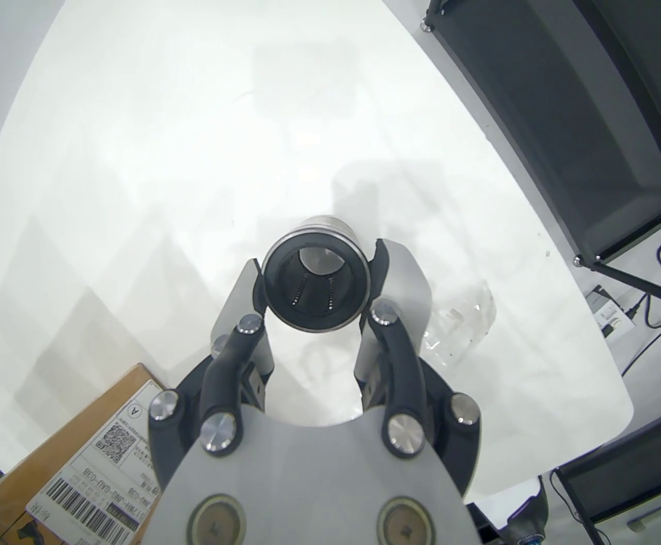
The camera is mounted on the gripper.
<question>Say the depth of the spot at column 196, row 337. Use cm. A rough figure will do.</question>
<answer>23cm</answer>
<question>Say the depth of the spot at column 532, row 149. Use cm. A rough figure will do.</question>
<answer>59cm</answer>
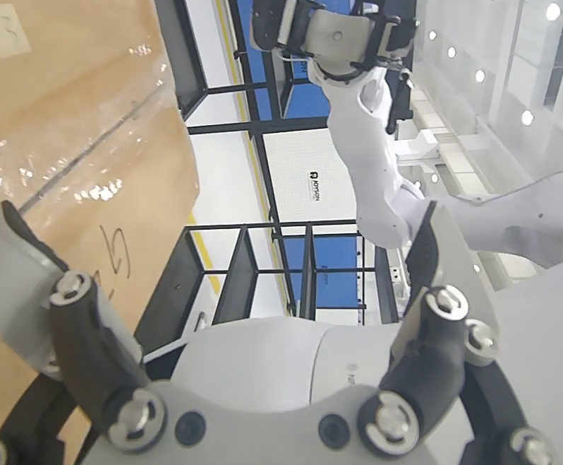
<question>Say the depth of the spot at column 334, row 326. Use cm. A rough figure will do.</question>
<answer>44cm</answer>
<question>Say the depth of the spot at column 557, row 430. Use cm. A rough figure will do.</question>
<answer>25cm</answer>
